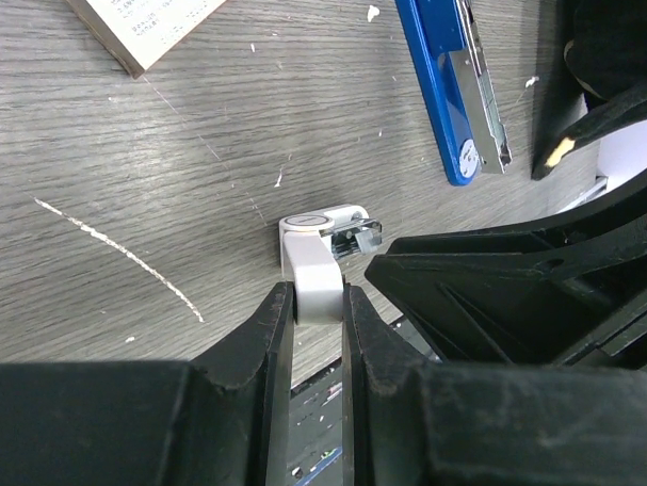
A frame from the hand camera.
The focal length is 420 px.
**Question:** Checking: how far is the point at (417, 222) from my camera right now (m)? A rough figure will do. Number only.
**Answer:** 0.29

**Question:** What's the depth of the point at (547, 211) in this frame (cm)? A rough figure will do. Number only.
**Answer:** 49

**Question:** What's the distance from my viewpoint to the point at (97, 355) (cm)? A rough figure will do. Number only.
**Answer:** 15

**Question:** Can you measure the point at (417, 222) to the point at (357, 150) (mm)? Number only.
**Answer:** 82

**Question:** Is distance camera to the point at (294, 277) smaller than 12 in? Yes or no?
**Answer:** yes

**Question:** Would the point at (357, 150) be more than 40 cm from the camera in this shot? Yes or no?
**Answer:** no

